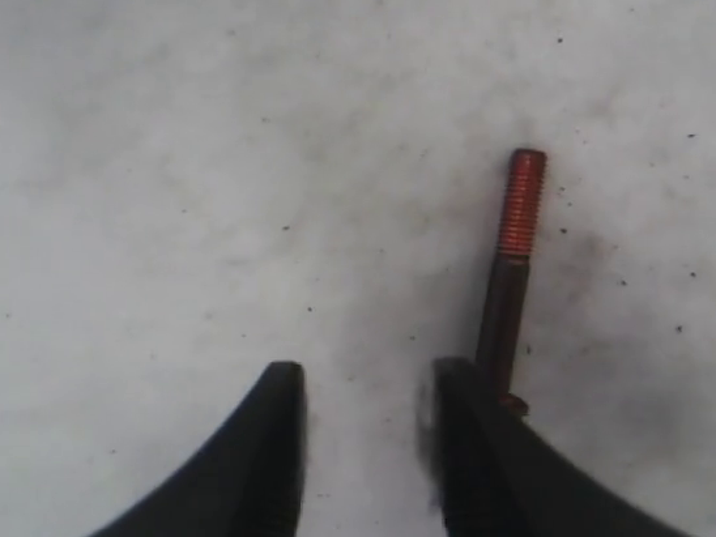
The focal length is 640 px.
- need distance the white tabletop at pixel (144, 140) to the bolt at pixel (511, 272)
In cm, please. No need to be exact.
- 10 cm
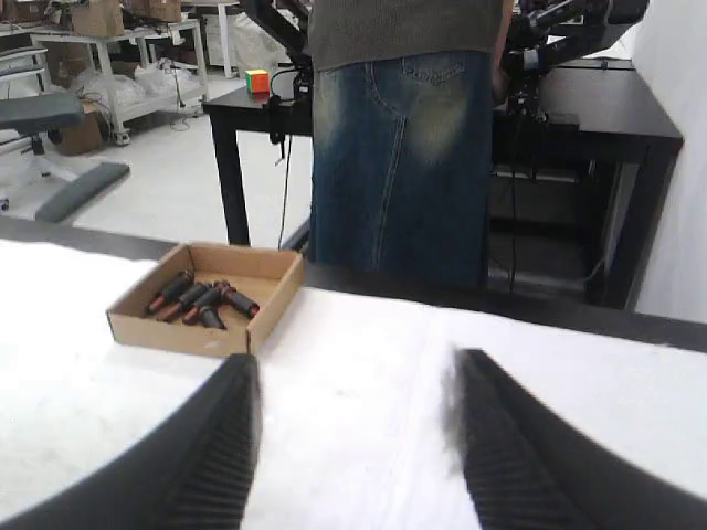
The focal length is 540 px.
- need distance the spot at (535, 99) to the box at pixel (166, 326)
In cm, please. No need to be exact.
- 102 cm
